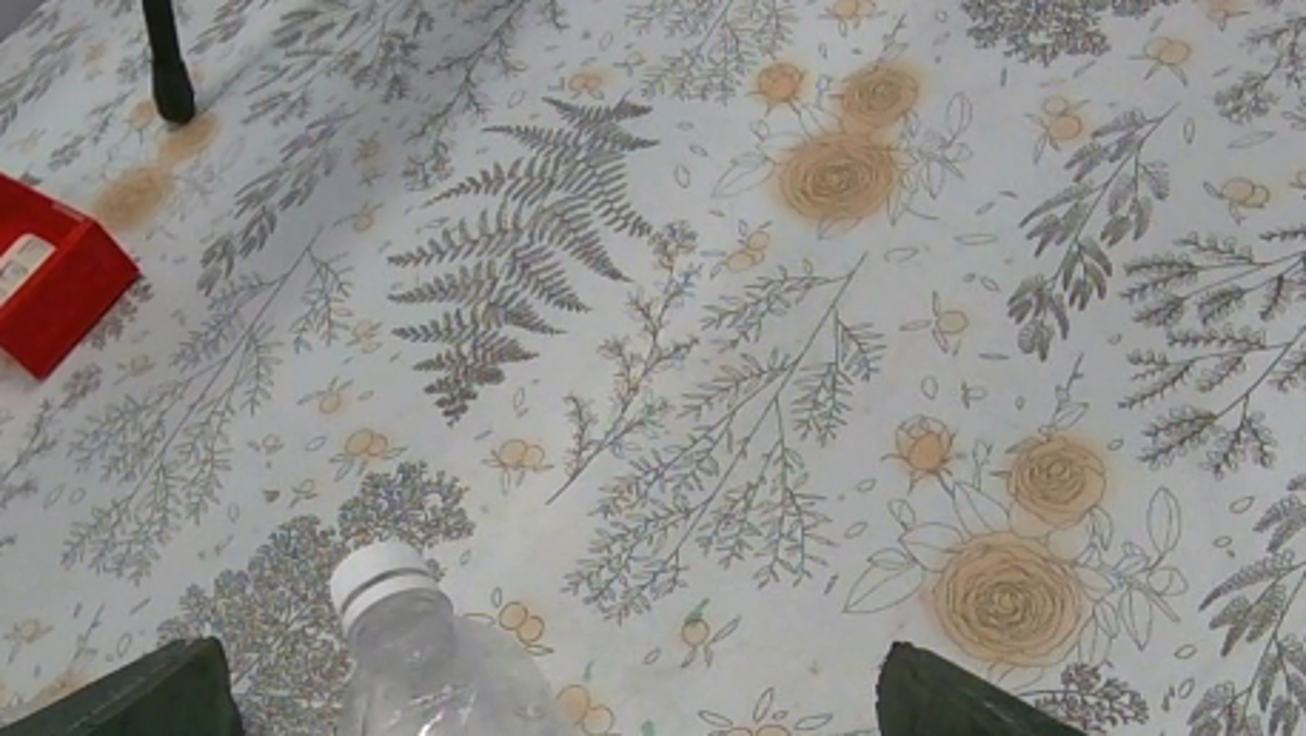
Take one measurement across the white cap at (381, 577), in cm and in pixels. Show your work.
Physical size ~ 2.9 cm
Endpoints: (333, 601), (423, 557)
Apparent size = sqrt((423 - 333)**2 + (601 - 557)**2) = 100 px
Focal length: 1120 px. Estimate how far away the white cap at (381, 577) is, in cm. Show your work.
Depth = focal length * physical size / apparent size = 1120 * 2.9 / 100 = 32.5 cm
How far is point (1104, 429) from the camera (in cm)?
32.8
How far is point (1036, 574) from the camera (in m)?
0.31
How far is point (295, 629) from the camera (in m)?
0.37
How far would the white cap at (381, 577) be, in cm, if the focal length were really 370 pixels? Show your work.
Depth = focal length * physical size / apparent size = 370 * 2.9 / 100 = 10.7 cm
